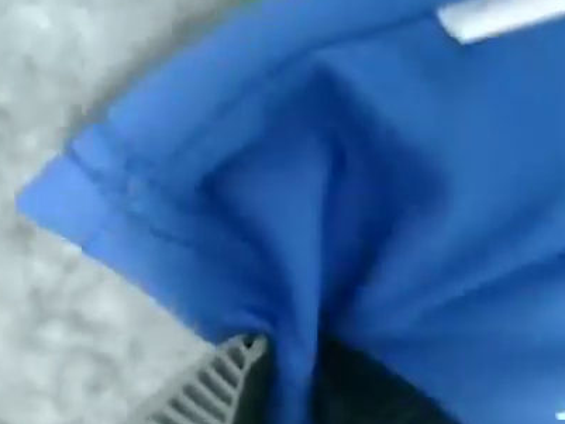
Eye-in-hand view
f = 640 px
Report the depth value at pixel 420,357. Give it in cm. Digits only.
13.4
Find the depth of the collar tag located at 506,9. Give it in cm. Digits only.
11.5
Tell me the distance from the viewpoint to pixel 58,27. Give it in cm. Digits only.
13.0
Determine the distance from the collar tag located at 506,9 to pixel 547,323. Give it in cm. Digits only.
6.3
